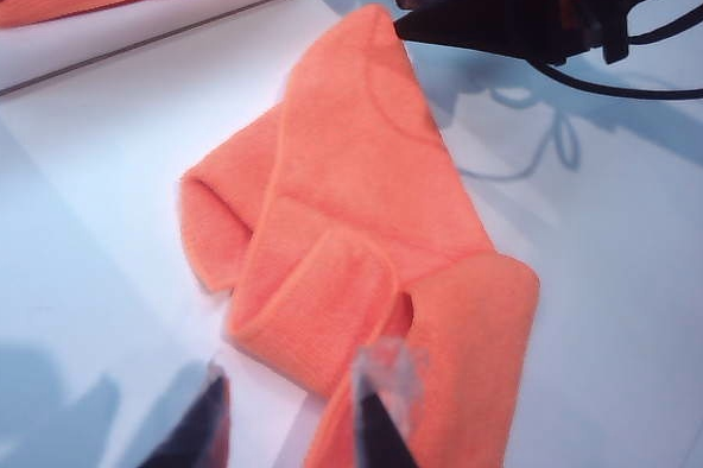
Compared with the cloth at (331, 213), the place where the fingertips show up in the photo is lower.
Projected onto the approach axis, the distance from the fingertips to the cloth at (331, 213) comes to 15 cm.
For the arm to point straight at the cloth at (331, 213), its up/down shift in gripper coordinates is 6 cm down.
